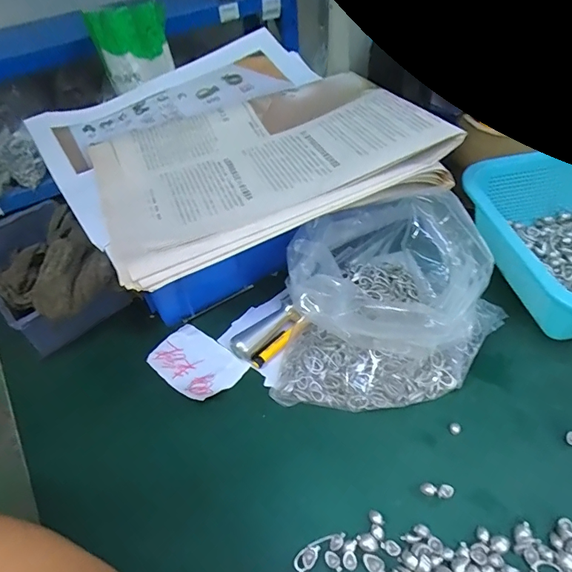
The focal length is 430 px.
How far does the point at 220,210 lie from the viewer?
32.9 cm

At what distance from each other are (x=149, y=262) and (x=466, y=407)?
0.256 meters

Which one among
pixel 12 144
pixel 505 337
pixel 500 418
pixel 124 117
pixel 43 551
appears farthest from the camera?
pixel 12 144

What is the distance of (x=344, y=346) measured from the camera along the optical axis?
33.4cm

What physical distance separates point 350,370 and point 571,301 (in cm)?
16.4

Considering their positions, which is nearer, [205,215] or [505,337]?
[205,215]

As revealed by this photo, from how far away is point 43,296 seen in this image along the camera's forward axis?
1.131ft

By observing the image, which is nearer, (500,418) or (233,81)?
(500,418)

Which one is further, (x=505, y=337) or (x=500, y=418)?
(x=505, y=337)

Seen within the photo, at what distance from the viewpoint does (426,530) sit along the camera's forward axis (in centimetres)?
26.7

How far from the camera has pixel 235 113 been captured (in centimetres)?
42.0

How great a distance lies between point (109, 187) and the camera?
362 mm

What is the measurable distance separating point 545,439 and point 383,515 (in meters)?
0.131

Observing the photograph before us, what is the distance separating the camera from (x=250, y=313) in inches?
15.47

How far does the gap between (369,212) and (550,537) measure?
10.28 inches

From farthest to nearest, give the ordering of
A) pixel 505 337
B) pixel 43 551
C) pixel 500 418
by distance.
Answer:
pixel 505 337
pixel 500 418
pixel 43 551

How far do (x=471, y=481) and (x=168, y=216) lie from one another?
28.7 centimetres

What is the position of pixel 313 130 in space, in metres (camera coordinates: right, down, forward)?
(0.024, -0.140, 0.385)

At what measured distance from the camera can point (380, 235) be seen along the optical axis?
0.377 m

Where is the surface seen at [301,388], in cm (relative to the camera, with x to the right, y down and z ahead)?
(1.2, 8.0, 33.3)

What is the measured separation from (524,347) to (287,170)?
24.3cm

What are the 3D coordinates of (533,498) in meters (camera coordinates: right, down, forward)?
(0.160, 0.138, 0.278)

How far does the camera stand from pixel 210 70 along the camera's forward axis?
47.8 centimetres
